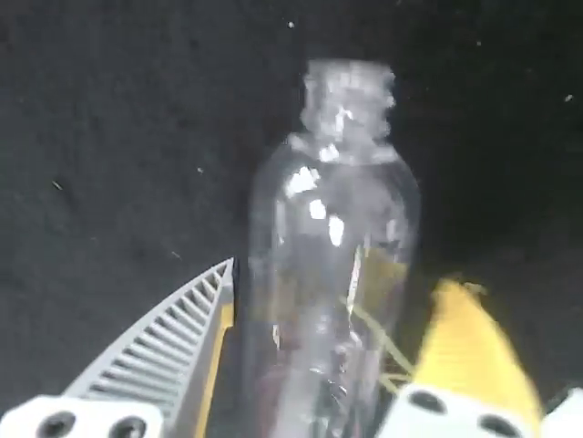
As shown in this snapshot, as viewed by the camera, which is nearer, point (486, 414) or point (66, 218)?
point (486, 414)

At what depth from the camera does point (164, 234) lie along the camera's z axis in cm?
13.5

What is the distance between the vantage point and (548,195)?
121 millimetres

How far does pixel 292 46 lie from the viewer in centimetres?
11.1

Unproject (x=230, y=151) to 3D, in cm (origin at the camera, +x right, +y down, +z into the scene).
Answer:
(-1.5, -1.8, 12.3)

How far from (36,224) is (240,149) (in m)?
0.07

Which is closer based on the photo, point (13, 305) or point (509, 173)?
point (509, 173)

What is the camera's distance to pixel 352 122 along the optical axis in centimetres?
11.1

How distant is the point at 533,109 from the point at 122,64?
0.11m

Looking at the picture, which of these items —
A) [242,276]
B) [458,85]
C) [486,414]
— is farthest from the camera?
[242,276]

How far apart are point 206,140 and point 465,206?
7.9cm

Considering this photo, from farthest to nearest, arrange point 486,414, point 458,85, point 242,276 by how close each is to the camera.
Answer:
point 242,276 > point 458,85 > point 486,414

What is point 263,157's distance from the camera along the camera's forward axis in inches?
4.83

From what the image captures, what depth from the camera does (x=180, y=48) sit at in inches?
4.45

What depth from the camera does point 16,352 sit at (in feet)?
0.52

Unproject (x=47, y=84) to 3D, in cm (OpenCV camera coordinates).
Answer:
(-6.7, -3.7, 11.9)

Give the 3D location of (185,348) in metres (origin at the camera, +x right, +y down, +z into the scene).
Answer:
(-0.021, 0.030, 0.093)

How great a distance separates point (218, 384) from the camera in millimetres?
160

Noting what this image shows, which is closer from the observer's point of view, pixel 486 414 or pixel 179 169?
pixel 486 414

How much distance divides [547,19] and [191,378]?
4.73 inches

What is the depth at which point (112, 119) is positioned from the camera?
12.2 cm

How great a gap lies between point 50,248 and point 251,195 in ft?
0.23

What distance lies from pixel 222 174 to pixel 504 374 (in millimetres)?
88
